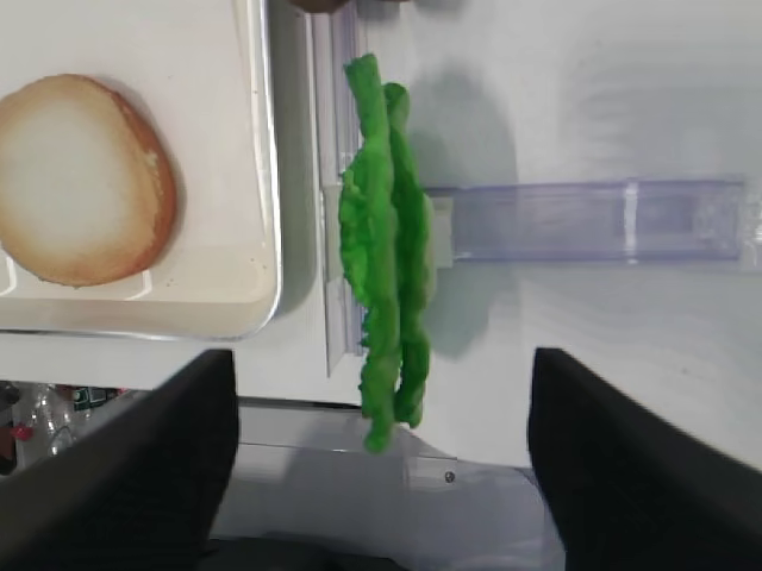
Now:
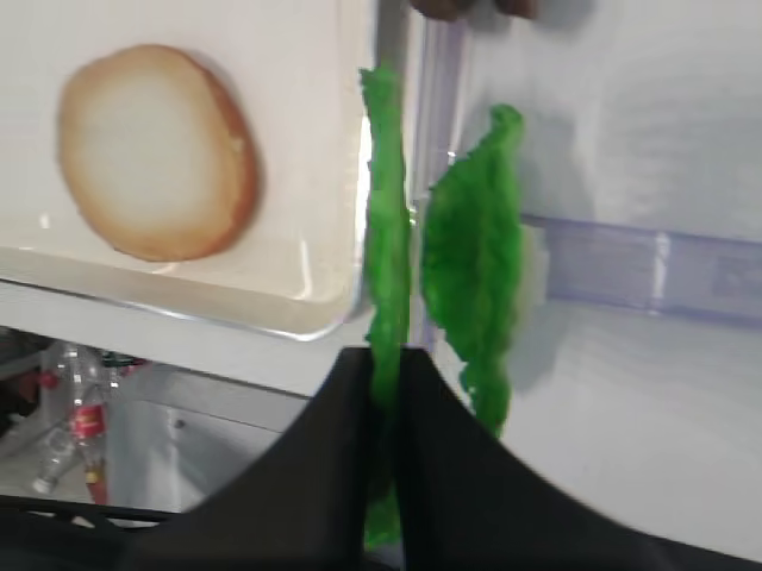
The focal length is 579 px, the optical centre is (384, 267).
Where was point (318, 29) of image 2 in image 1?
[214, 36]
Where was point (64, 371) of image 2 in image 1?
[37, 422]
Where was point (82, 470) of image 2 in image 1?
hidden
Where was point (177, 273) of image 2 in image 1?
[108, 294]
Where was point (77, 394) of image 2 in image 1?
[52, 442]
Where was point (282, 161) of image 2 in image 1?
[198, 169]
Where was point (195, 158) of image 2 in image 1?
[110, 177]
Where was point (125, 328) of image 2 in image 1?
[66, 358]
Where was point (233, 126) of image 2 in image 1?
[146, 142]
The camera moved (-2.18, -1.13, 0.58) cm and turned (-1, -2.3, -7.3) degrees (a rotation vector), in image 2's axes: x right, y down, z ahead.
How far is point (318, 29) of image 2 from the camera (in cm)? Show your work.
Match in image 1: (214, 36)
Lens distortion: small
With the camera's turn undone = (214, 36) rotated by (1, 2.3, 7.3) degrees = (269, 8)
Disparity in x = 269 - 318 = -49 px
Pixels from centre = 269 - 384 = -115 px
Depth = (focal length · move right - pixels from centre · move ahead) / disparity = (579 · (-2.18) - (-115) · 0.58) / (-49) = (-1262.22 - (-66.7)) / (-49) = -1195.52 / (-49) = 24.4 cm
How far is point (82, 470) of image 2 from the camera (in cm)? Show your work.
Match in image 1: hidden, so can't triangulate
Depth by eye ≈ 111.8 cm
